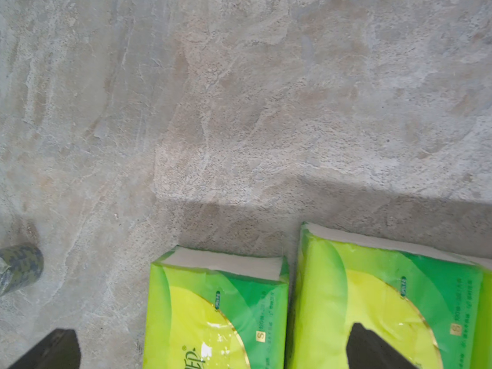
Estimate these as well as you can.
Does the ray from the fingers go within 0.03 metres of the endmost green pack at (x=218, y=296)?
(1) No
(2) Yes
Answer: 1
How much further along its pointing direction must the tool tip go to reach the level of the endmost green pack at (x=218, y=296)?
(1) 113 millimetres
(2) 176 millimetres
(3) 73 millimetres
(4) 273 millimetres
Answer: 3
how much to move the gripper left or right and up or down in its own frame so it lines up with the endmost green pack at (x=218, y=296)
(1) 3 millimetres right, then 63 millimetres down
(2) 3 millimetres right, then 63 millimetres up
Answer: 1
